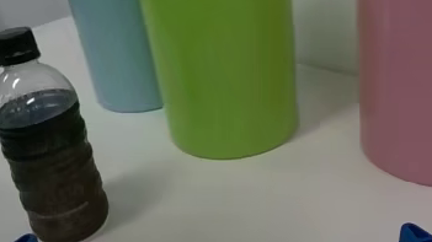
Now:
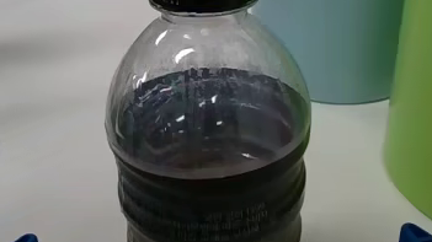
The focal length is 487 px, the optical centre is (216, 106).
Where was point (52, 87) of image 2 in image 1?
out of view
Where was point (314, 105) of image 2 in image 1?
[135, 115]
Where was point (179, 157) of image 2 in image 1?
[19, 119]
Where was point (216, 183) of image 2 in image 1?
[36, 127]
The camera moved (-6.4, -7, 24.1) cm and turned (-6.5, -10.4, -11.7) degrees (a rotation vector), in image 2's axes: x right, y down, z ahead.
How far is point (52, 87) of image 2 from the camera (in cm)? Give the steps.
Match in image 1: out of view, so can't triangulate
Depth by eye ≈ 44.2 cm
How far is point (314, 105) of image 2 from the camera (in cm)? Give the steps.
Match in image 1: (135, 115)
Lens distortion: small
Corrected for the turn = (135, 115) rotated by (6.5, 10.4, 11.7) degrees = (229, 53)
Shift in x = 229 − 314 = -85 px
Pixels from centre = 229 − 216 = 13 px
Depth = (focal length × move right − pixels from centre × move ahead) ÷ shift = (487 × (-6.4) − 13 × 24.1) ÷ (-85) = (-3116.8 − 313.3) ÷ (-85) = -3430.1 ÷ (-85) = 40.4 cm
